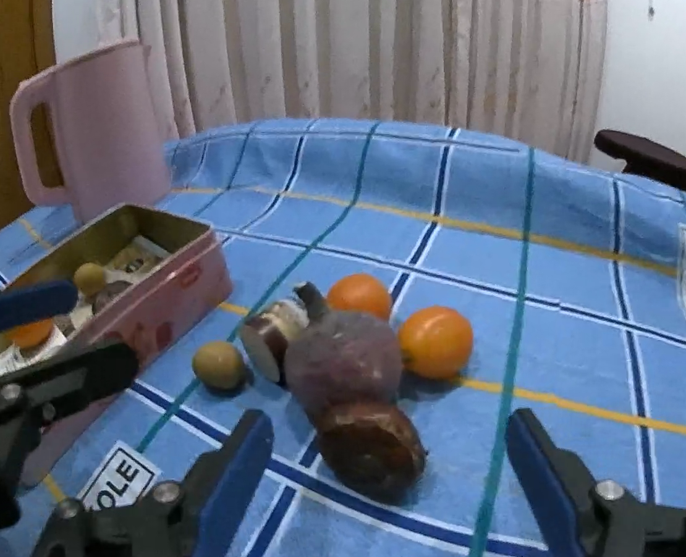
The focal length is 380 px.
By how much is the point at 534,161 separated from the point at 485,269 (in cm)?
11.7

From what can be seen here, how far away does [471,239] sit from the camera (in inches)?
11.23

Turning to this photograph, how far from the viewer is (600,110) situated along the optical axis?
1.832m

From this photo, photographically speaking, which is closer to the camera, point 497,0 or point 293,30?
point 293,30

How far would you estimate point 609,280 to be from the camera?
0.759ft

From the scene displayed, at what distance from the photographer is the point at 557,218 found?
10.55 inches

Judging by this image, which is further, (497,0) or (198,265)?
(497,0)

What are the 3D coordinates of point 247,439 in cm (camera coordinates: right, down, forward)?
(-2.6, 4.2, 9.2)

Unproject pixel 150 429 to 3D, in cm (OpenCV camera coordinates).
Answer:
(-10.0, 7.3, 16.3)

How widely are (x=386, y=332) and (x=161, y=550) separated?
0.119 metres

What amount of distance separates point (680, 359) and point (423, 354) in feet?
0.568

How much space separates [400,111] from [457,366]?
1338mm

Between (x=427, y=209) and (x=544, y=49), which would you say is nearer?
(x=427, y=209)

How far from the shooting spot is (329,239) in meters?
0.298

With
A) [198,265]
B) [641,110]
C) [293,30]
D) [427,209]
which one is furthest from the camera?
[641,110]

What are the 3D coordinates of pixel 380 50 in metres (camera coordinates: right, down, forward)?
(0.104, -0.796, 1.136)

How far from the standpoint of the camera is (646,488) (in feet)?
0.347

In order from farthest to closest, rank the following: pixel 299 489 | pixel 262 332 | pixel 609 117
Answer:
pixel 609 117, pixel 262 332, pixel 299 489

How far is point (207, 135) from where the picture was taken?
0.466 meters

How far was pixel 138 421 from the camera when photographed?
0.168 meters

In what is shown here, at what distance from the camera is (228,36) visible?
0.871 m

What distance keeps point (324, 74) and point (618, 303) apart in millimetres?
1183

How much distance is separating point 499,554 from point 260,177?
0.393m
